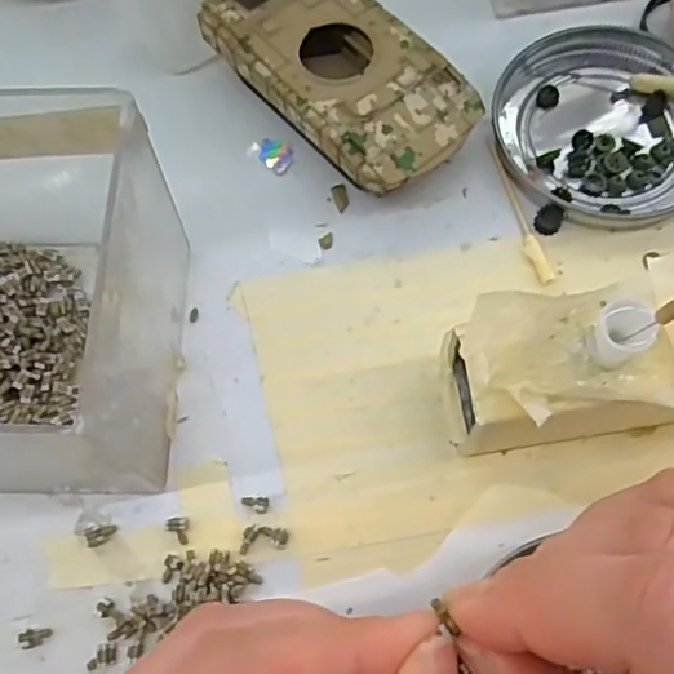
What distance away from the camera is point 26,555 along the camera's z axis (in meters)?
0.214

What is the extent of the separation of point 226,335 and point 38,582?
91mm

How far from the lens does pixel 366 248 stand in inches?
9.82

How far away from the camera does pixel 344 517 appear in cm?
21.2

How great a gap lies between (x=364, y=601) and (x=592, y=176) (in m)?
0.160

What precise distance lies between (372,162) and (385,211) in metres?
0.022

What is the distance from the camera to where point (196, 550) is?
0.209 meters

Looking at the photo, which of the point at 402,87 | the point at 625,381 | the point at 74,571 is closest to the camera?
the point at 625,381

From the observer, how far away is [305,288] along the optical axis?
0.243 metres

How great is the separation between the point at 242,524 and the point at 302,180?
0.396 feet

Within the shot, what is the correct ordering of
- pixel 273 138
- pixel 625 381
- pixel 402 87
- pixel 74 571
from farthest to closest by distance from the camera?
pixel 273 138, pixel 402 87, pixel 74 571, pixel 625 381

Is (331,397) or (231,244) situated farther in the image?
(231,244)

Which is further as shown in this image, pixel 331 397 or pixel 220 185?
pixel 220 185

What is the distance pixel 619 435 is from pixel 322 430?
0.294ft

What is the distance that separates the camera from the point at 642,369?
19.2 centimetres

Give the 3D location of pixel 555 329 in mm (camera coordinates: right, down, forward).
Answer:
(59, -2, 198)

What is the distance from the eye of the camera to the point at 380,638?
0.129 metres

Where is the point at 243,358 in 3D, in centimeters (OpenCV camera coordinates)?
(-3.0, 0.7, 23.5)

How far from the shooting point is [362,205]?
0.255m

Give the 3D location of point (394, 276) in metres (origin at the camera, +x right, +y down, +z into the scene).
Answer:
(0.019, -0.020, 0.244)

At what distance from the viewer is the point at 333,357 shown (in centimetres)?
23.3

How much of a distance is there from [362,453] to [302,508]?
0.078ft

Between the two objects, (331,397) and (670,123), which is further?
(670,123)
